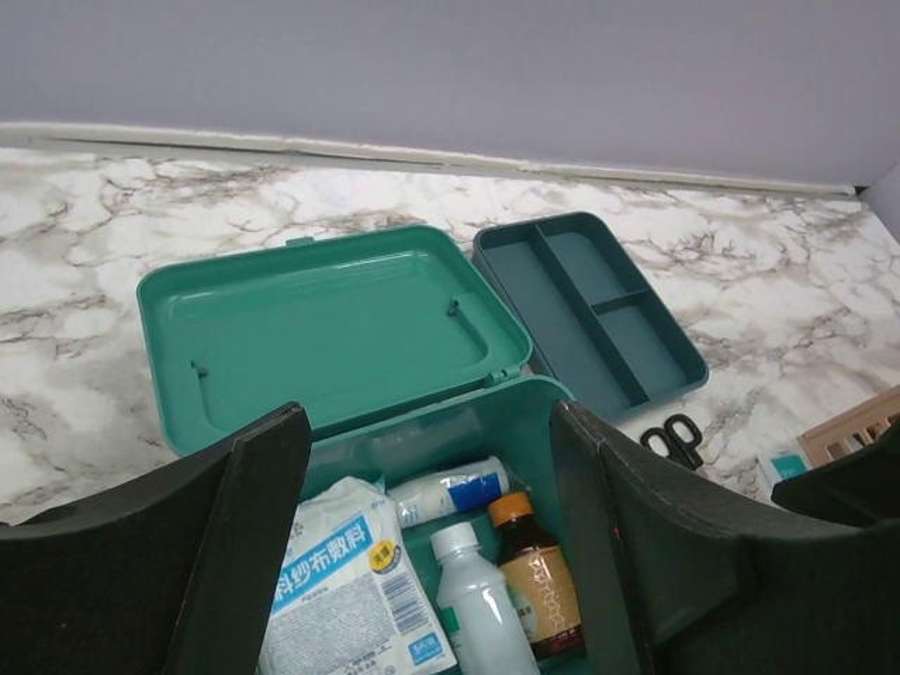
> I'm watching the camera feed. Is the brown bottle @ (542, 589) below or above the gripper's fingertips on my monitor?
below
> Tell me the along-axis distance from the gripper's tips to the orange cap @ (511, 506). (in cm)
7.2 centimetres
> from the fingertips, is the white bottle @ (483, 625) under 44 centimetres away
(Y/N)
Y
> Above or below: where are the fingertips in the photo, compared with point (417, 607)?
above
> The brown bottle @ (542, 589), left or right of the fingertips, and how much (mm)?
61 millimetres right
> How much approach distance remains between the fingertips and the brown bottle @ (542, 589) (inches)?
0.7 inches
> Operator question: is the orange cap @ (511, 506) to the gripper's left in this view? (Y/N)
N
